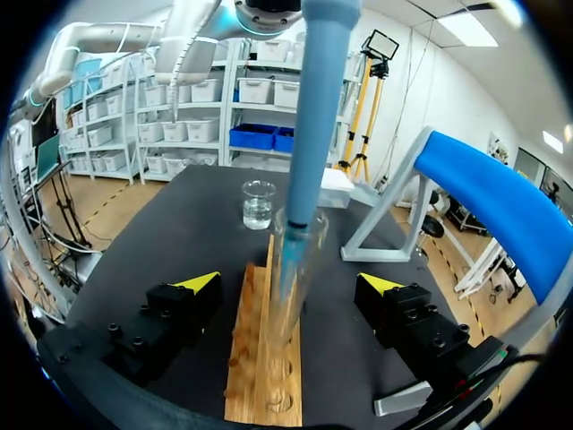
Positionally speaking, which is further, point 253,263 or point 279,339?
point 253,263

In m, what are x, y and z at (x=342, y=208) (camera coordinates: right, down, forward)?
(0.142, -0.003, 0.505)

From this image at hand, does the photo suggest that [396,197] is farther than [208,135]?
No

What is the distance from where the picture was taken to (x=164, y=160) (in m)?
1.83

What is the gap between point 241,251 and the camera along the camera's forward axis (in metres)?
0.32

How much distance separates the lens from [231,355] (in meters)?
0.16

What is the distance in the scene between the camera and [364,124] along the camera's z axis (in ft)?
6.58

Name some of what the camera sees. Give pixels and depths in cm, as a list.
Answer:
- tube (285, 313): 9.6 cm

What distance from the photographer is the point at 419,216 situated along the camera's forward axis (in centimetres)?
29.1

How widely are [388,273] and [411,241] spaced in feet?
0.27

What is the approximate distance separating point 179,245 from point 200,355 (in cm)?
20.8

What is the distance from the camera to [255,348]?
172 millimetres

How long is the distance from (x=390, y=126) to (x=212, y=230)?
2.46 metres

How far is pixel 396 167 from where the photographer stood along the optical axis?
2.32m

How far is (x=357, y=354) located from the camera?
0.18 meters

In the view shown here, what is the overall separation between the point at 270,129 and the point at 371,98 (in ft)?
4.16

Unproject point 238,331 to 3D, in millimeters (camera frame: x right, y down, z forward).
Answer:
(-62, 147, 186)

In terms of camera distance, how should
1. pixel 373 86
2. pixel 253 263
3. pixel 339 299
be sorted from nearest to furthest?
pixel 339 299 → pixel 253 263 → pixel 373 86
